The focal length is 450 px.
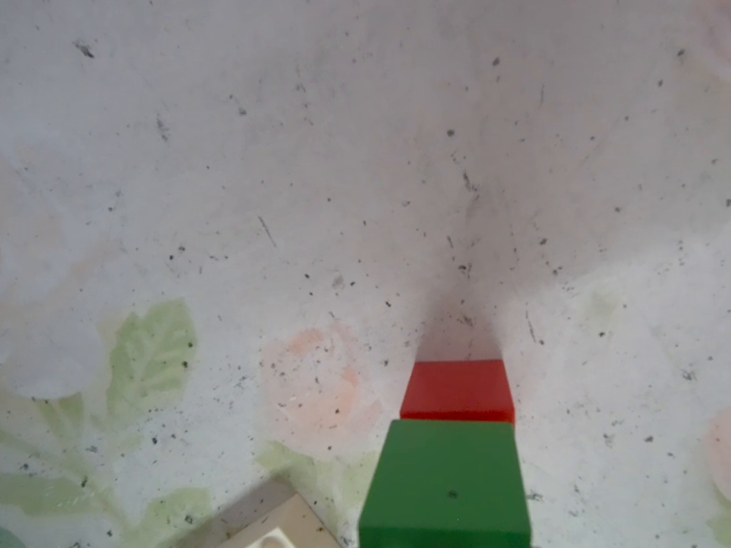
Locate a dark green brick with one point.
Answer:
(444, 507)

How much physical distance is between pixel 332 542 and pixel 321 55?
162 millimetres

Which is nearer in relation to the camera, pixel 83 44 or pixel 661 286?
pixel 661 286

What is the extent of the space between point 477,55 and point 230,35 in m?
0.077

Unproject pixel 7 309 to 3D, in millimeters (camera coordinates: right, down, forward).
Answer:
(-126, 13, 187)

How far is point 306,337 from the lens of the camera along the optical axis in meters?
0.164

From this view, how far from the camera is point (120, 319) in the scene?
17.8cm

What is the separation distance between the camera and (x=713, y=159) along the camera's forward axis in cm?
12.5

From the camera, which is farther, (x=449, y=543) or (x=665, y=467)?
(x=665, y=467)

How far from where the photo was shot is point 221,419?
0.176m

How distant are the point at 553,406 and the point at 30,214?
192mm

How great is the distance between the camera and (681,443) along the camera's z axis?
0.138m

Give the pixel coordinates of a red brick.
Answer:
(459, 391)

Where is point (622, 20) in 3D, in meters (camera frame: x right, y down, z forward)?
(0.076, -0.070, 0.126)

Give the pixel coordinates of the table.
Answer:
(440, 109)

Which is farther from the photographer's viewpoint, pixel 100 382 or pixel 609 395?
pixel 100 382

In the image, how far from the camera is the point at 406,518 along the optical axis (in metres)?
0.079

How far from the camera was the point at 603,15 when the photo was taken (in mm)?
127

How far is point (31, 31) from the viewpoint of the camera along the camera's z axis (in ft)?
0.551

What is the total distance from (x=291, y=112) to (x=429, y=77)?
45mm
